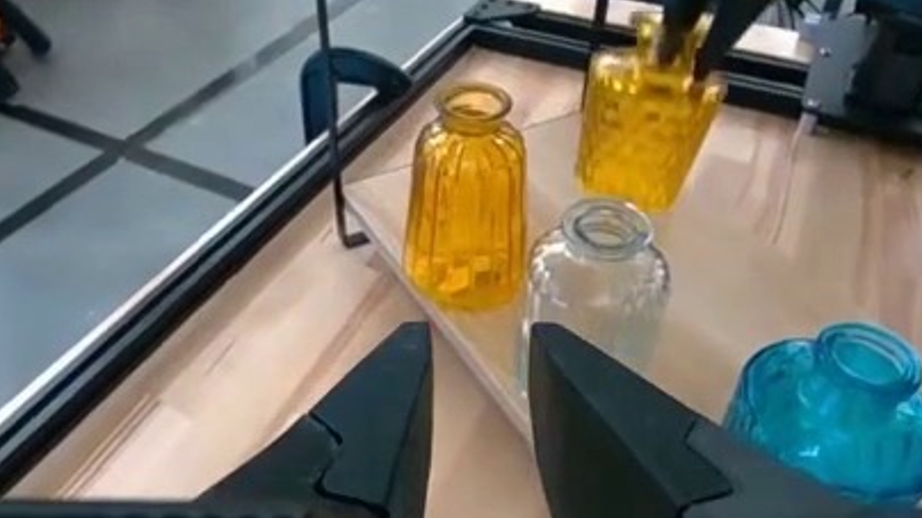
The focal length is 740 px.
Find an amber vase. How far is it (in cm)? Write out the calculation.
Position in the image: (466, 208)
Edge pixels: (464, 85), (464, 309)
Size in the image = 309 - 85 = 224 px
Real size ~ 11.6 cm
Depth = focal length * real size / size in the image = 740 * 11.6 / 224 = 38.3 cm
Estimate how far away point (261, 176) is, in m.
2.034
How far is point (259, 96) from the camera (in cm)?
238.4
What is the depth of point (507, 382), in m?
0.354
